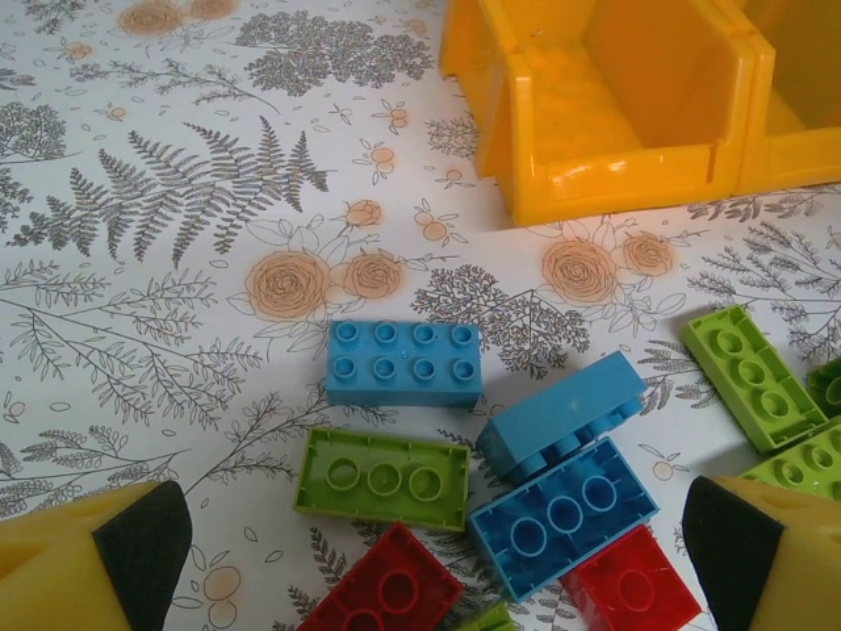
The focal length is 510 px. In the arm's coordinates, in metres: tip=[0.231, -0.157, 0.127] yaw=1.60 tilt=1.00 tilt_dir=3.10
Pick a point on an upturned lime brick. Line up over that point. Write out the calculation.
Upturned lime brick: pixel (384, 477)
Where the gripper would land: (405, 560)
Error right in the image ≈ -0.008 m
Error up in the image ≈ 0.030 m
Image right, in the arm's axes = (cos(yaw), sin(yaw)) = (cos(1.60), sin(1.60)) = (-0.029, 1.000)
Image up, in the arm's axes = (-sin(yaw), cos(yaw)) = (-1.000, -0.029)
Move = error right × image right + error up × image up = -0.008 × (-0.029, 1.000) + 0.030 × (-1.000, -0.029) = (-0.030, -0.009) m
New position = tip + move = (0.231, -0.157) + (-0.030, -0.009) = (0.201, -0.166) m
Length of the move = √((-0.030)² + (-0.009)²) = 0.031 m
Lined up already (within 0.02 m)? 0.031 ≥ 0.02, so no
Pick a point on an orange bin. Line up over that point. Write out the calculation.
Orange bin: pixel (618, 172)
Where the gripper would land: (405, 560)
Error right in the image ≈ 0.100 m
Error up in the image ≈ 0.168 m
Image right, in the arm's axes = (cos(yaw), sin(yaw)) = (cos(1.60), sin(1.60)) = (-0.029, 1.000)
Image up, in the arm's axes = (-sin(yaw), cos(yaw)) = (-1.000, -0.029)
Move = error right × image right + error up × image up = 0.100 × (-0.029, 1.000) + 0.168 × (-1.000, -0.029) = (-0.171, 0.095) m
New position = tip + move = (0.231, -0.157) + (-0.171, 0.095) = (0.060, -0.062) m
Length of the move = √((-0.171)² + 0.095²) = 0.196 m
Lined up already (within 0.02 m)? 0.196 ≥ 0.02, so no
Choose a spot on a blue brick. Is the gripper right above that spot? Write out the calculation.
Blue brick: pixel (404, 362)
Where the gripper would land: (405, 560)
Error right in the image ≈ -0.002 m
Error up in the image ≈ 0.074 m
Image right, in the arm's axes = (cos(yaw), sin(yaw)) = (cos(1.60), sin(1.60)) = (-0.029, 1.000)
Image up, in the arm's axes = (-sin(yaw), cos(yaw)) = (-1.000, -0.029)
Move = error right × image right + error up × image up = -0.002 × (-0.029, 1.000) + 0.074 × (-1.000, -0.029) = (-0.074, -0.004) m
New position = tip + move = (0.231, -0.157) + (-0.074, -0.004) = (0.157, -0.161) m
Length of the move = √((-0.074)² + (-0.004)²) = 0.074 m
Lined up (within 0.02 m)? 0.074 ≥ 0.02, so no
